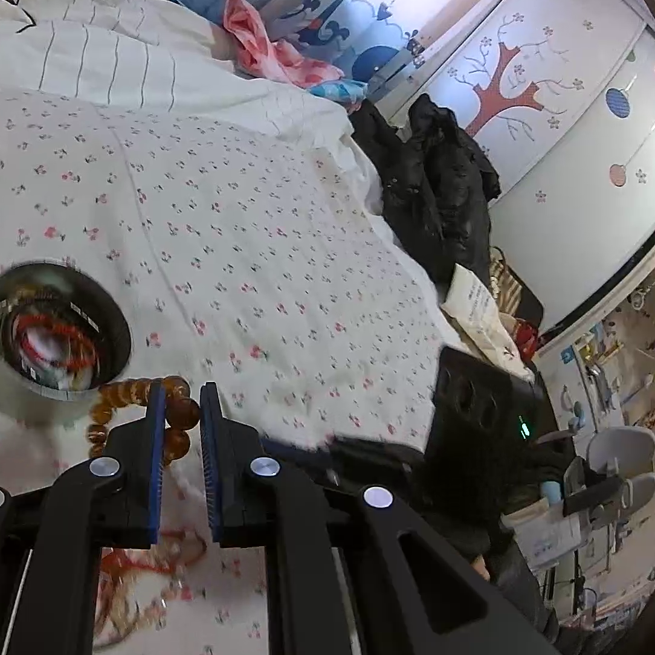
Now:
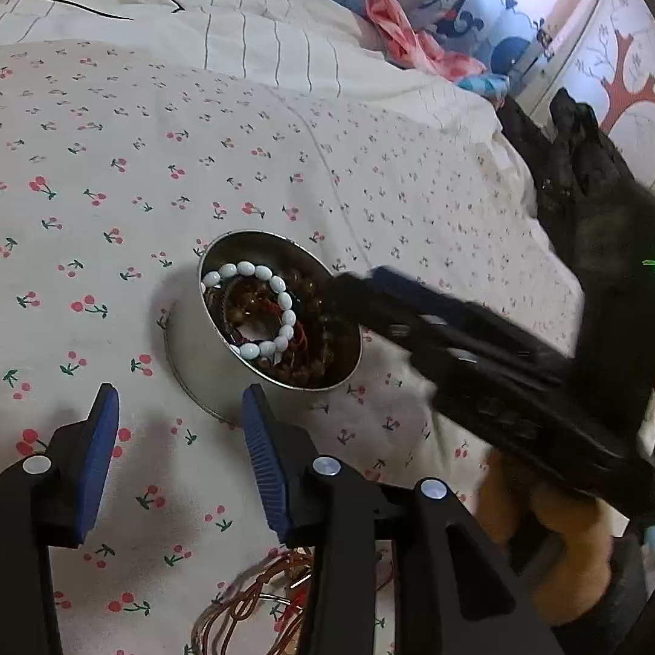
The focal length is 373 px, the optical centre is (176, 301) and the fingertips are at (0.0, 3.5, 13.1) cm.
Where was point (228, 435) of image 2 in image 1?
[25, 433]
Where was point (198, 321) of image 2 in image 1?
out of view
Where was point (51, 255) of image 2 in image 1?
out of view
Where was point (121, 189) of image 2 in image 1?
out of view
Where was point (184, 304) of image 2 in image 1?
out of view
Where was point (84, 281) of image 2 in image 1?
out of view
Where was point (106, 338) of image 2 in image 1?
out of view
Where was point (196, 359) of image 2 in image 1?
out of view
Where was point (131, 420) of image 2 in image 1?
out of view
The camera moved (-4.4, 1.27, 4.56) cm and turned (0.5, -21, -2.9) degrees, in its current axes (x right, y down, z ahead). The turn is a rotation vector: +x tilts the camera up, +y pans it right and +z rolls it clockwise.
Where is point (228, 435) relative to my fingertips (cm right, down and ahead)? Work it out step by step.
Same point in image 1: (25, 433)
Lens distortion: too large to triangulate
Depth by eye ≈ 17.8 cm
Right of the camera ≈ 2.6 cm
Down from the camera ≈ 6.8 cm
From the fingertips = (right, down, depth) - fingertips = (2.6, 6.8, 17.8) - (0.0, 3.5, 13.1) = (2.6, 3.3, 4.7) cm
If I closed now, would that point be between the fingertips? no
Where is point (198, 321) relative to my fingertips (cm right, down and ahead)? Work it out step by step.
Same point in image 1: out of view, so can't triangulate
Depth by eye ≈ 16.4 cm
Right of the camera = (x - centre x) · depth / focal length = (198 - 176) · 16.4 / 373 = 1.0 cm
Down from the camera = (y - centre y) · depth / focal length = (321 - 301) · 16.4 / 373 = 0.9 cm
From the fingertips = (right, down, depth) - fingertips = (1.0, 0.9, 16.4) - (0.0, 3.5, 13.1) = (1.0, -2.6, 3.3) cm
If I closed now, would that point be between the fingertips? no
